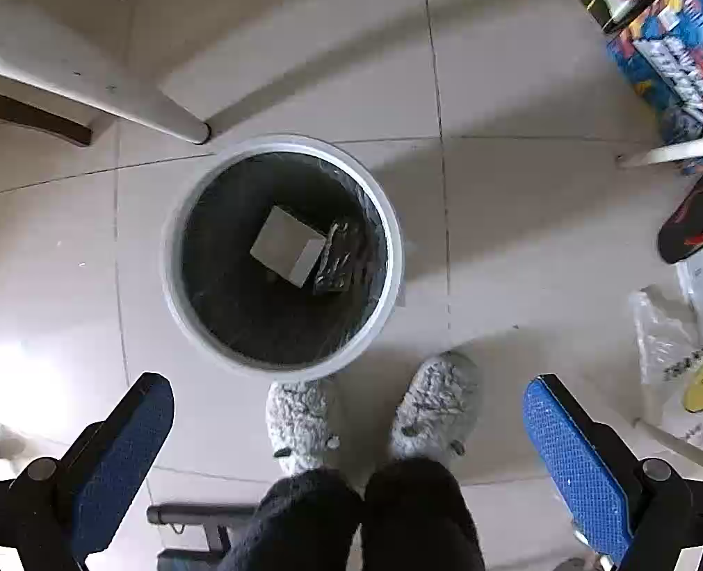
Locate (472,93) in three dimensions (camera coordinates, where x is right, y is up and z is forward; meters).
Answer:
(0.198, 0.310, 0.628)

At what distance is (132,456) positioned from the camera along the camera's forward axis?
0.274 feet

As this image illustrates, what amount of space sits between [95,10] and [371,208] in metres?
0.83

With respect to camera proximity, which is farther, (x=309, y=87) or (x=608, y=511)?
(x=309, y=87)

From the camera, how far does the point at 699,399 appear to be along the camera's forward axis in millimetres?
534

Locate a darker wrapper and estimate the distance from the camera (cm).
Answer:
[341, 257], 56.5 cm

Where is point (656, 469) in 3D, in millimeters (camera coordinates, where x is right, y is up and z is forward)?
(63, -40, 66)

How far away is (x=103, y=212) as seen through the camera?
71.3cm

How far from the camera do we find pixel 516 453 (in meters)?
0.67

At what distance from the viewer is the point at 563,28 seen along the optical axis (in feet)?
1.96

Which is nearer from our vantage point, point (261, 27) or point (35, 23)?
point (35, 23)

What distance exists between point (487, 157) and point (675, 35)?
1.239 feet

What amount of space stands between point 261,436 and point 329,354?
0.38 m

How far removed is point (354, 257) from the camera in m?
0.56

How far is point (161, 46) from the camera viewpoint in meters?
0.67

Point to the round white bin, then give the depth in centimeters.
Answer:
[174, 271], 43.0 centimeters

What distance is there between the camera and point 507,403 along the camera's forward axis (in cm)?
66.5

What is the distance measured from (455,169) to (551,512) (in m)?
0.66

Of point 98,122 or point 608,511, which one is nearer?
point 608,511

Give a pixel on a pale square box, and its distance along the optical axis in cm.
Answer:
(287,246), 55.2 cm
